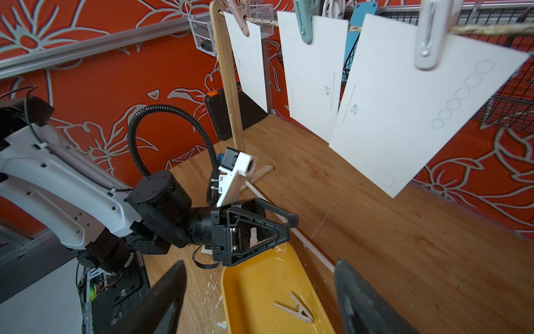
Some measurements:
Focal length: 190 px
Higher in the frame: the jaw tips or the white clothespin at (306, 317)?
the jaw tips

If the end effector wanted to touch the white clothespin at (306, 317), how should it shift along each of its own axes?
0.087 m to the right, 0.326 m down and 0.139 m forward

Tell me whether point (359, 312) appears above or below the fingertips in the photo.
below

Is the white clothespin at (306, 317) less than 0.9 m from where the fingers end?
yes

